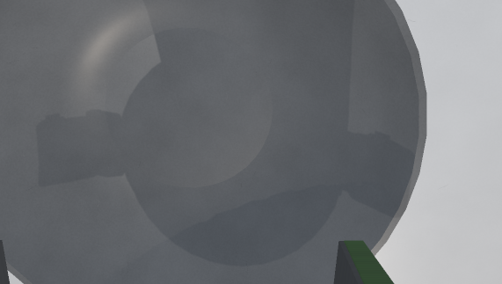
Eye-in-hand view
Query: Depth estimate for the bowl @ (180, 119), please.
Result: ~22.4 centimetres
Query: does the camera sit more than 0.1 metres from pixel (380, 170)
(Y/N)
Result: Y
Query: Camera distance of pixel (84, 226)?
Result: ~22.0 centimetres
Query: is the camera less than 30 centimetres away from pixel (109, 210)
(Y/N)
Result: Y
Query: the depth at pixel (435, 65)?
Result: ~22.8 centimetres
